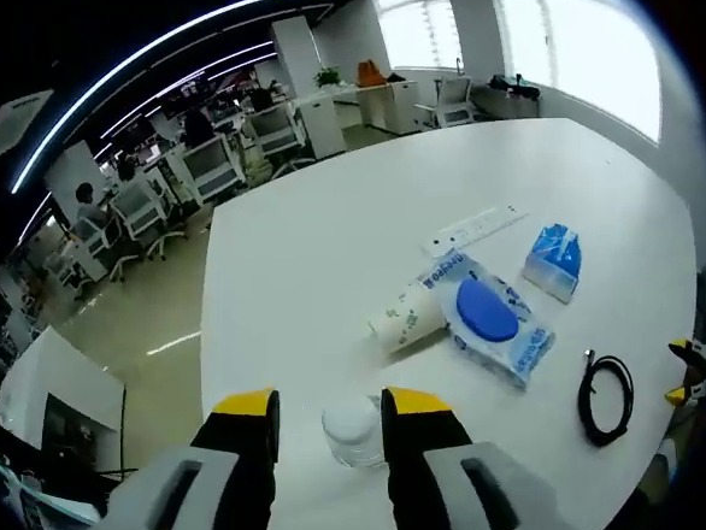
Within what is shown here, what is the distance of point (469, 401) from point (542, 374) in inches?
4.29

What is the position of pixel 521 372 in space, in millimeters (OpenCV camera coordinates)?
(202, 125, 236)

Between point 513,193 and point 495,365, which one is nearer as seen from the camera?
point 495,365

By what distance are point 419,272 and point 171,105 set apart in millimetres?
4333

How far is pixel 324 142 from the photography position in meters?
3.11

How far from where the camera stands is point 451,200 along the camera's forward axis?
0.52m

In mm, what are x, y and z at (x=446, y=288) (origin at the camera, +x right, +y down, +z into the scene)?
(129, 32, 335)

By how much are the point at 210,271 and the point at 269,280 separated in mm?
180

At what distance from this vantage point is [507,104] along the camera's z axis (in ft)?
5.43

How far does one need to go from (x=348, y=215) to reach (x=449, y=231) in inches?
8.71

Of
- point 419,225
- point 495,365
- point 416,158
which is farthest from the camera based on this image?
point 416,158

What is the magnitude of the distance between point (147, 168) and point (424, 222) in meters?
3.55

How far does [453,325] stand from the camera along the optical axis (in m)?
0.30

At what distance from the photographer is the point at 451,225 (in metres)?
0.47

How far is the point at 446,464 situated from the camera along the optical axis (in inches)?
2.03

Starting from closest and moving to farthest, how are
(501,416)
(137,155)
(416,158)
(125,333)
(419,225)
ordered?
(501,416) < (419,225) < (416,158) < (125,333) < (137,155)

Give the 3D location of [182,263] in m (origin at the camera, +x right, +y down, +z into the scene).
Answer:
(-1.681, -0.029, 2.127)

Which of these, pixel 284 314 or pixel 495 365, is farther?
pixel 284 314

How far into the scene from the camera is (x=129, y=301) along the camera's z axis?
190.4cm

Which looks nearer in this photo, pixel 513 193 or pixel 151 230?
pixel 513 193

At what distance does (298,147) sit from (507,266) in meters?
2.72

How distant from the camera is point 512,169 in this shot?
59.2 centimetres

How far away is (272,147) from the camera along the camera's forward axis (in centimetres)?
249.5
